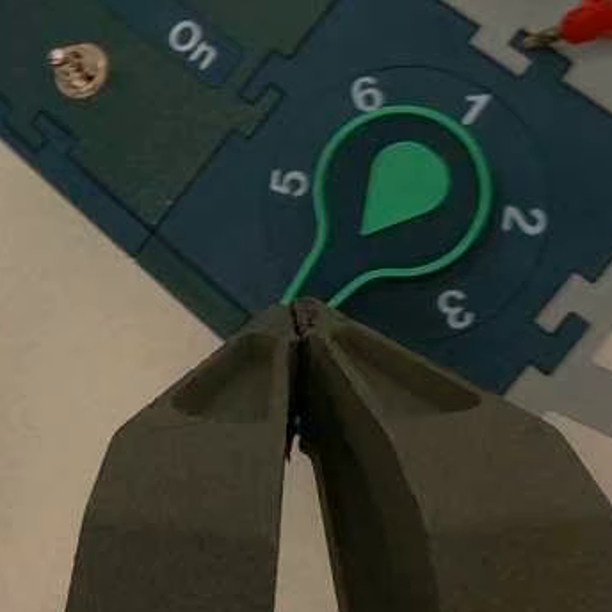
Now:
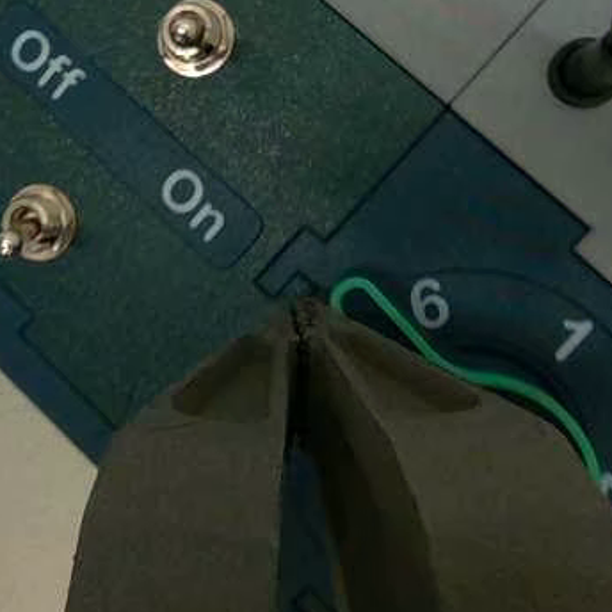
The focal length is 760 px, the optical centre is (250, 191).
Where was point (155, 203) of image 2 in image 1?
[165, 47]
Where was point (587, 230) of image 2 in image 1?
[477, 28]
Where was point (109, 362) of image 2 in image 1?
[133, 167]
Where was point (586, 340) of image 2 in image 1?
[484, 108]
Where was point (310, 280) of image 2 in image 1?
[279, 87]
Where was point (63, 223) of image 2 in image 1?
[98, 68]
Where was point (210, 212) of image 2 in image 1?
[205, 48]
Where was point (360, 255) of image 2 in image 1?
[314, 66]
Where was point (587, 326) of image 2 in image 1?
[485, 98]
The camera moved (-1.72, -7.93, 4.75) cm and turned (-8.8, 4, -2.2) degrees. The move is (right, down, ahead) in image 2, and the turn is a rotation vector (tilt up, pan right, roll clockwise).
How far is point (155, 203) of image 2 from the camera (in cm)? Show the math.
Same point in image 1: (165, 47)
Lens distortion: small
With the camera's turn undone = (165, 47) rotated by (8.8, -4, 2.2) degrees = (114, -85)
Parallax in y = -85 - 203 = -288 px
Pixels from centre = -85 - 191 = -276 px
Depth = (focal length × move down - pixels from centre × move ahead) / parallax = (760 × (-7.93) - (-276) × 4.75) / (-288) = (-6026.8 - (-1311)) / (-288) = -4715.8 / (-288) = 16.4 cm
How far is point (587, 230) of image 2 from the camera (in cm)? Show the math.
Same point in image 1: (477, 28)
Lens distortion: small
With the camera's turn undone = (477, 28) rotated by (8.8, -4, 2.2) degrees = (438, -87)
Parallax in y = -87 - 230 = -317 px
Pixels from centre = -87 - 191 = -278 px
Depth = (focal length × move down - pixels from centre × move ahead) / parallax = (760 × (-7.93) - (-278) × 4.75) / (-317) = (-6026.8 - (-1320.5)) / (-317) = -4706.3 / (-317) = 14.8 cm
